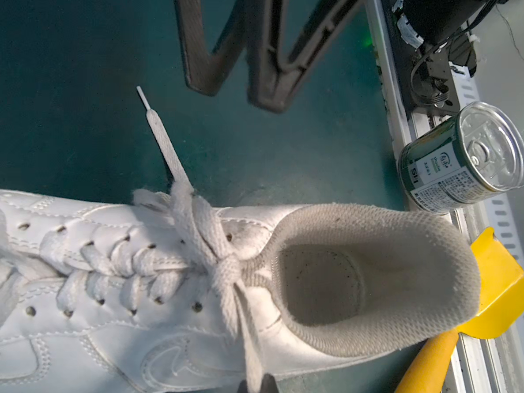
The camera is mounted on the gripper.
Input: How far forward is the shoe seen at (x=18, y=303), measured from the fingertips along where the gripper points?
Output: 2.3 centimetres
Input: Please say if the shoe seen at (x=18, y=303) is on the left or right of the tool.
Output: left
